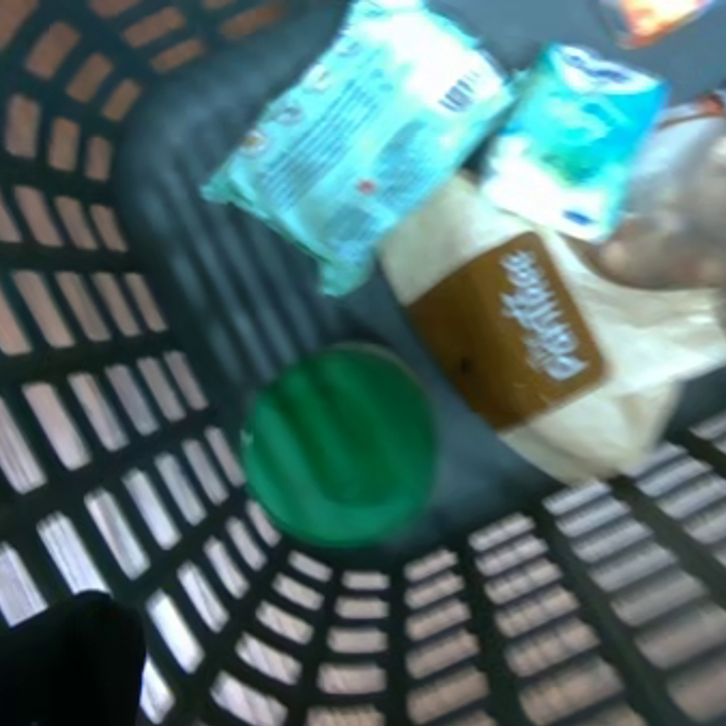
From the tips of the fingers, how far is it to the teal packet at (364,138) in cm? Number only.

23.2

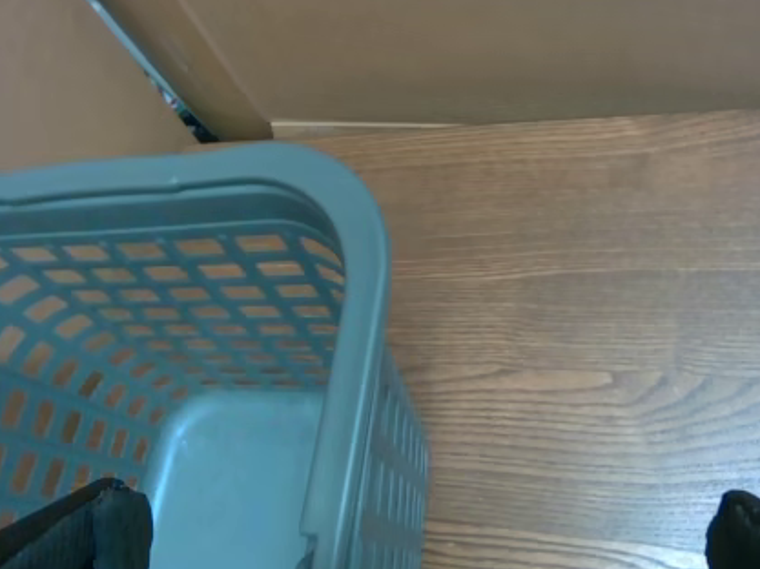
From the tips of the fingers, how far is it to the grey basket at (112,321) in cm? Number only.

35.6

